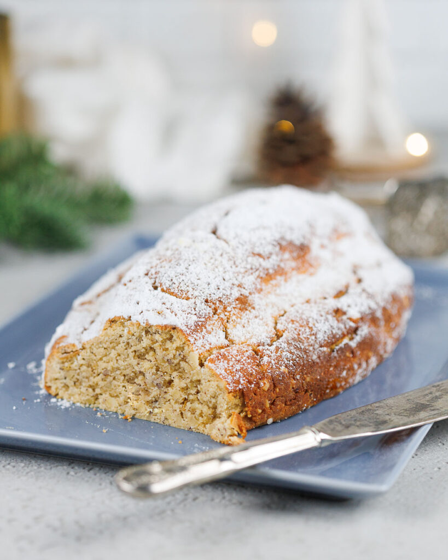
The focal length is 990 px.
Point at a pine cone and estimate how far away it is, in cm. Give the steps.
Location: (295, 141)
Edge pixels: (289, 86), (297, 184)
Apparent size = sqrt((297 - 289)^2 + (184 - 86)^2) = 98 px
True size: about 8.1 cm
Depth = focal length * true size / apparent size = 990 * 8.1 / 98 = 81.8 cm
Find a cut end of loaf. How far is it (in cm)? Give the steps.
Location: (146, 379)
Edge pixels: (52, 349), (242, 410)
Apparent size = sqrt((242 - 52)^2 + (410 - 349)^2) = 200 px
True size: about 9.2 cm
Depth = focal length * true size / apparent size = 990 * 9.2 / 200 = 45.5 cm
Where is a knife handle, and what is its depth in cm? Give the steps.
Location: (209, 463)
Edge pixels: (118, 486), (320, 438)
Apparent size = sqrt((320 - 118)^2 + (486 - 438)^2) = 208 px
True size: about 8.0 cm
Depth = focal length * true size / apparent size = 990 * 8.0 / 208 = 38.1 cm
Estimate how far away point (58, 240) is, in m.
0.722
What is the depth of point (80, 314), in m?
0.499
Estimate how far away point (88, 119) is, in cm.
84.3
